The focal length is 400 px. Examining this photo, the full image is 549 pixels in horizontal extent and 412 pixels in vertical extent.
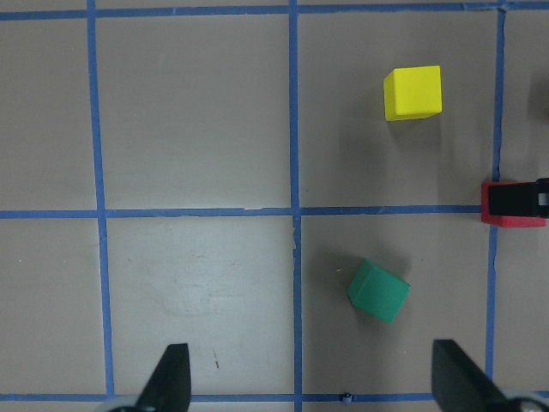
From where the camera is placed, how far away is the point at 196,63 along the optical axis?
46.7 centimetres

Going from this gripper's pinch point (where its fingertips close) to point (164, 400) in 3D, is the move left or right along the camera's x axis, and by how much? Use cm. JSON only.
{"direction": "left", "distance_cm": 4.5}

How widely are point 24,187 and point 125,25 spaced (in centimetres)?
22.9

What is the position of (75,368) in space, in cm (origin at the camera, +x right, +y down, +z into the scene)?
(-25.4, 20.3, 50.0)

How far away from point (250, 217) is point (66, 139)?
23.9 cm

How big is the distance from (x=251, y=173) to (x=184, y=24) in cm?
19.0

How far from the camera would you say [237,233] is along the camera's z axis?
483mm

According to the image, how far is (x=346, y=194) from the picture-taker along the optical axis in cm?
47.8

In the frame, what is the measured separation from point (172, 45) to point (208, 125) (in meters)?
0.100

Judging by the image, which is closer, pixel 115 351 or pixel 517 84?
pixel 517 84

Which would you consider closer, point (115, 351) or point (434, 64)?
point (434, 64)

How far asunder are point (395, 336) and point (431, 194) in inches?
7.10

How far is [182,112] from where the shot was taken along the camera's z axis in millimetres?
472

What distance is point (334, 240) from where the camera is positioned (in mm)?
483

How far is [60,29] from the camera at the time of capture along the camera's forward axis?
0.464 metres

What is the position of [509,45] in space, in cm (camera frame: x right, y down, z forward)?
(27.1, -19.0, 46.2)

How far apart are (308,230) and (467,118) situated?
23.0 cm

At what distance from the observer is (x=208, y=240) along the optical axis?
48.4cm

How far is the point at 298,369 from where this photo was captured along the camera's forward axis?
497 mm

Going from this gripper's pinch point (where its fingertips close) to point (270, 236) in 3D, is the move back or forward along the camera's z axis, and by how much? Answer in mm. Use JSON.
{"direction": "forward", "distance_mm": 323}

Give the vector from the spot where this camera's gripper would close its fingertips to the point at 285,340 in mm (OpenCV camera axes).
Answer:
(-2, 107, 333)

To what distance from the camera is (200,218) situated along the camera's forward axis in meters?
0.482

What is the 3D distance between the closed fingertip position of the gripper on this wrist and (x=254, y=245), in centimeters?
32.6

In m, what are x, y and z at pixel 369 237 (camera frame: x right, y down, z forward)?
(0.112, 0.036, 0.482)
